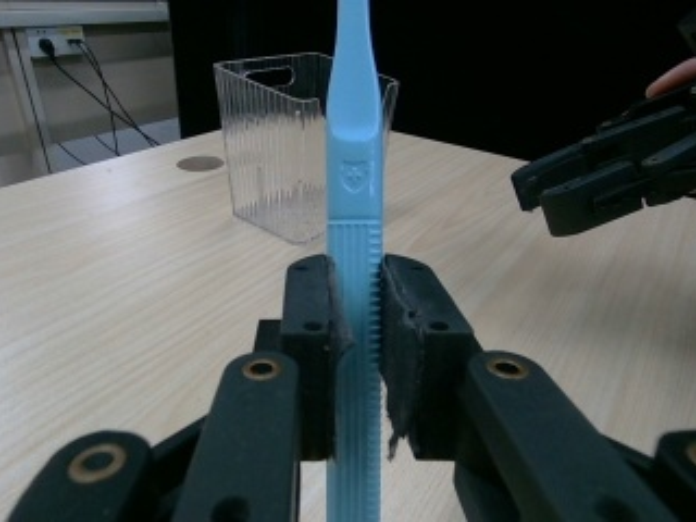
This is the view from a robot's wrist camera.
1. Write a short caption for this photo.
Robot gripper holding a blue plastic object
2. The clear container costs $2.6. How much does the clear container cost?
$2.6
3. Determine whether the spot at <51, 31> is positioned farther from the camera than the spot at <199, 340>. Write 1 for yes and 0 for no.
1
4. Is the spot at <199, 399> nearer the camera than the point at <355, 181> is? Write 1 for yes and 0 for no.
0
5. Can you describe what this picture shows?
A black robotic gripper holds a light blue plastic object with a ridged lower part upright over a pale wood-grain table, with a clear ribbed container behind it and another black gripper at the right.
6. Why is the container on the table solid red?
It isn't red; the container is clear and see-through.
7. Order the spot at <253, 375> and the handle at <355, 218> by distance to the camera: which is closest?
the spot at <253, 375>
